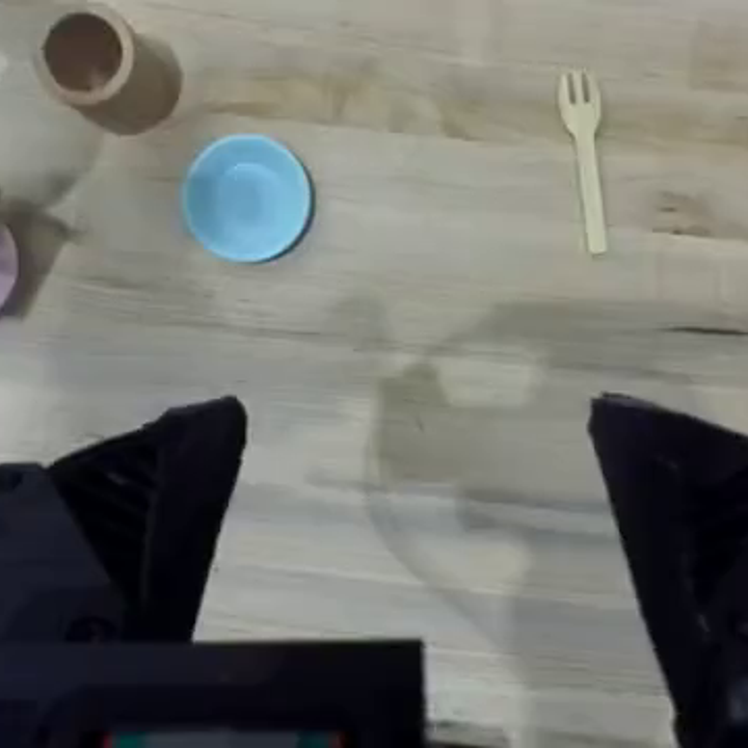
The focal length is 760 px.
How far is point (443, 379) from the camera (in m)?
0.484
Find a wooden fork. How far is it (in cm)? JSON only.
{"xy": [580, 94], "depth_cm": 47.6}
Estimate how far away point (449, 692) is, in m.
0.489
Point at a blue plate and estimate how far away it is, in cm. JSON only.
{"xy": [248, 183], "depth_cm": 47.6}
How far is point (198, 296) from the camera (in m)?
0.484
